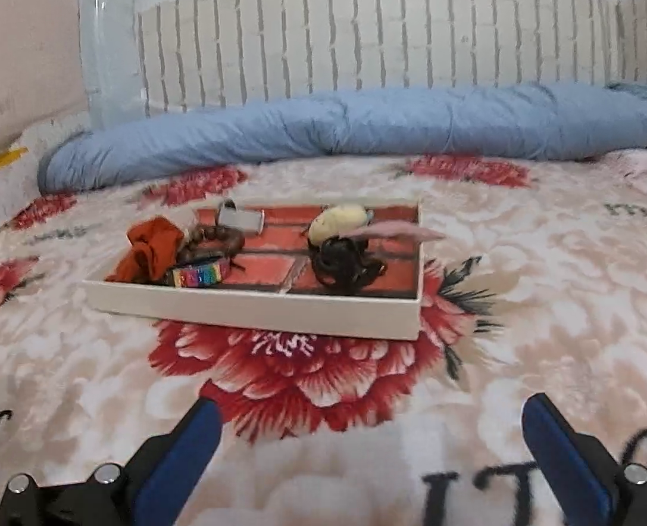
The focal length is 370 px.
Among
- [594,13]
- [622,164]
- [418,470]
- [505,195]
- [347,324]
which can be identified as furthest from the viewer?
[594,13]

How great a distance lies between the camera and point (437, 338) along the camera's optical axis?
0.264 meters

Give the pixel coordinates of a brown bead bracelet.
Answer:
[218, 241]

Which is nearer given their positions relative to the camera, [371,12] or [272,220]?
[272,220]

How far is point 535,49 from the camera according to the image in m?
0.986

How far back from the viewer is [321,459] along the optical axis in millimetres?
180

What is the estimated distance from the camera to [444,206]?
50.2cm

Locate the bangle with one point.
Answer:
[200, 274]

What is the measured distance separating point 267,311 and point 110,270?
22.0cm

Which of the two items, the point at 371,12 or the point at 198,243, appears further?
the point at 371,12

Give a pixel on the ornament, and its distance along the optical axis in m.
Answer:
[340, 220], 0.340 m

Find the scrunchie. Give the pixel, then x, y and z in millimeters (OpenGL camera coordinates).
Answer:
(152,247), at (-167, 17, -331)

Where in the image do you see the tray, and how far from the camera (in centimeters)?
(262,316), 27.6 centimeters

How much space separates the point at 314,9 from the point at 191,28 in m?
0.458

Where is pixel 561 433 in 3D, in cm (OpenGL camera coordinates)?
(6.1, -4.4, -7.3)

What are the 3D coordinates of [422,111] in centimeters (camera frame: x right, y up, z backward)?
(22.7, 36.7, -80.2)

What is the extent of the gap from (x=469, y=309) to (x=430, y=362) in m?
0.072

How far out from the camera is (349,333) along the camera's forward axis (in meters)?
0.266

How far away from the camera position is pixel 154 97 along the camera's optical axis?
48.25 inches

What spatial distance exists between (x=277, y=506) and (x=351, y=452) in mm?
52

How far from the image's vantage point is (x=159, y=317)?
0.310 m

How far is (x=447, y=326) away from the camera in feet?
0.896
